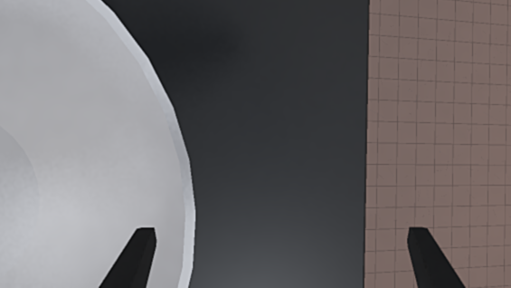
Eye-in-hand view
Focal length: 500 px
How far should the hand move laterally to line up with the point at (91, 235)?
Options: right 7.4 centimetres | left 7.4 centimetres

left 7.4 centimetres

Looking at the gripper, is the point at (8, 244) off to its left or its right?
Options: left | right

left

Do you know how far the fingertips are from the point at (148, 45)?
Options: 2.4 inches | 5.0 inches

5.0 inches

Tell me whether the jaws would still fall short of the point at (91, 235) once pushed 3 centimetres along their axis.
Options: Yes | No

Yes

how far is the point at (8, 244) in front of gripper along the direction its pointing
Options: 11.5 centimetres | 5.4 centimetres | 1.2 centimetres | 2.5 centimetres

5.4 centimetres

